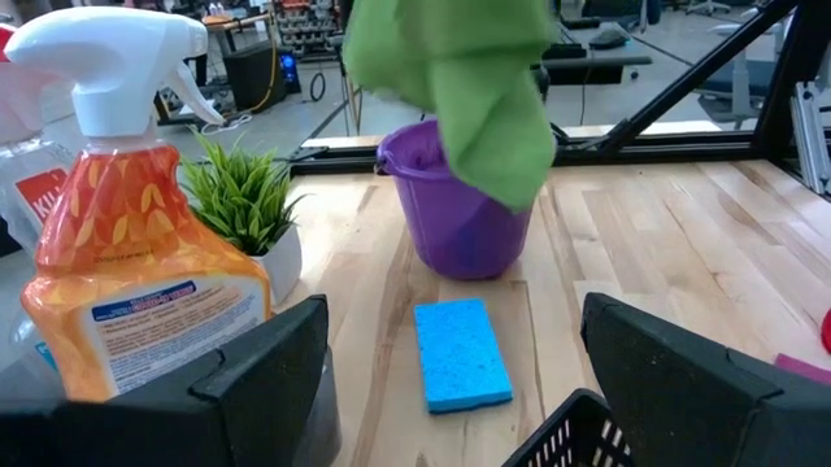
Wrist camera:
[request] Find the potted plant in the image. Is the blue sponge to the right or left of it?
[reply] Right.
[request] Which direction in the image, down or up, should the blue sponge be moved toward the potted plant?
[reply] Up.
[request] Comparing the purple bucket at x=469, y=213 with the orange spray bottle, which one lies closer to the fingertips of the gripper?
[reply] The orange spray bottle.
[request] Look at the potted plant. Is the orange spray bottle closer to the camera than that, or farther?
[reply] Closer.
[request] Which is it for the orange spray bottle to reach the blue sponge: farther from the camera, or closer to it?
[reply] Farther.
